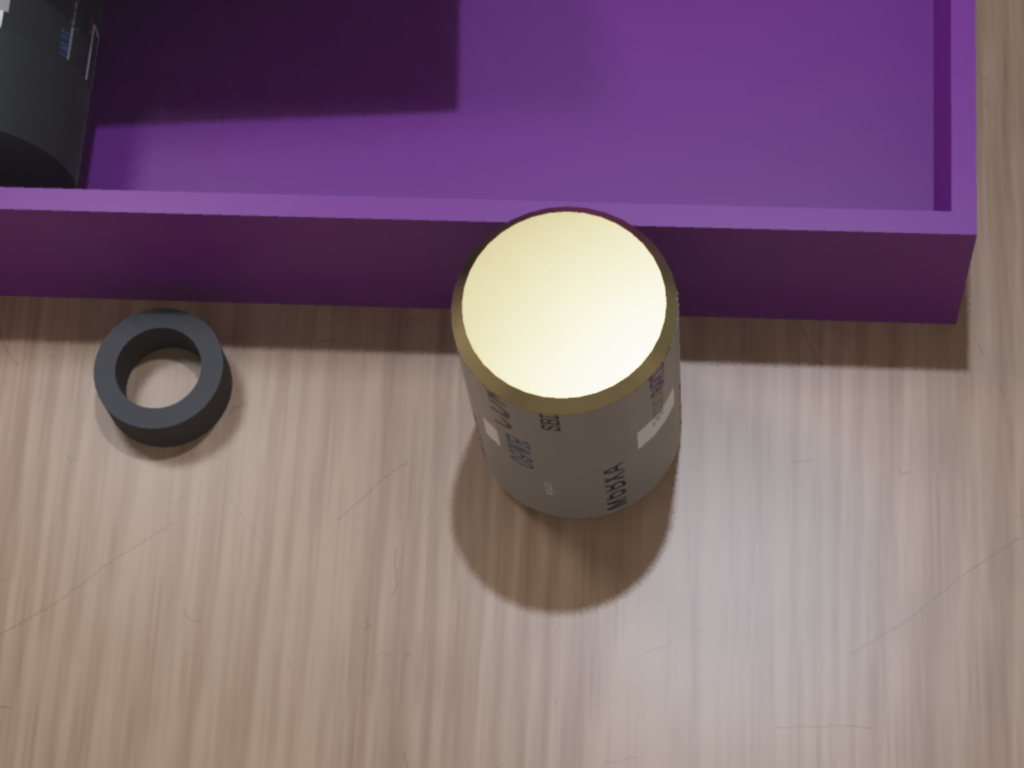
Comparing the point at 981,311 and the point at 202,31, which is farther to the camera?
the point at 202,31

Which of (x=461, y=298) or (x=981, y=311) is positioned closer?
(x=461, y=298)

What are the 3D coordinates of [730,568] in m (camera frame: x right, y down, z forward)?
(0.078, 0.066, 0.860)

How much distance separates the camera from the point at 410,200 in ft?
2.76

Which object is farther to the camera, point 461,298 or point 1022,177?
point 1022,177

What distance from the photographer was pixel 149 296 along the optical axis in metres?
0.91

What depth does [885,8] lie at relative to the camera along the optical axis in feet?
3.08

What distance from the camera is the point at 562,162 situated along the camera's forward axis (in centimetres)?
92.3

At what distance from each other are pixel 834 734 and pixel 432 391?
19.3cm

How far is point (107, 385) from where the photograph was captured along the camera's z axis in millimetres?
884

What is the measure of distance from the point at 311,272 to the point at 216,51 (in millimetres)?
122

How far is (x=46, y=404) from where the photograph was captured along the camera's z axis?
0.90 metres

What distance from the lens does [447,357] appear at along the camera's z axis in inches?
35.40

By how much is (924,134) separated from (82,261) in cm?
31.9

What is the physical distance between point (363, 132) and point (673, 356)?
0.658ft

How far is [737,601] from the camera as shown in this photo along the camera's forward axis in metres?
0.85

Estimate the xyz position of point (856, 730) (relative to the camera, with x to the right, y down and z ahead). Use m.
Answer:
(0.119, 0.119, 0.834)
